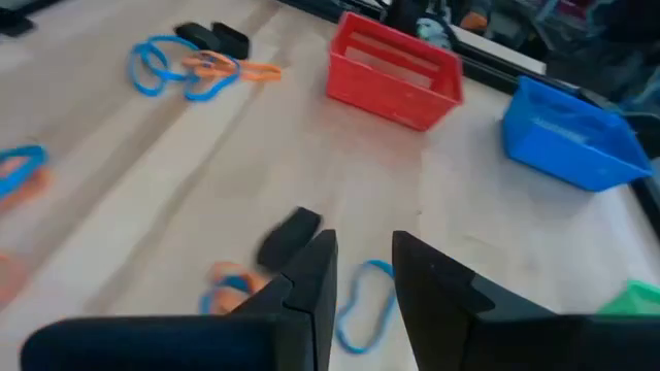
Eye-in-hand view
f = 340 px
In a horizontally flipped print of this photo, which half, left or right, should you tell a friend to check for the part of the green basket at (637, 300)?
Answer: Left.
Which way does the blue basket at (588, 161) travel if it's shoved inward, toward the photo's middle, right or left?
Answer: Left.
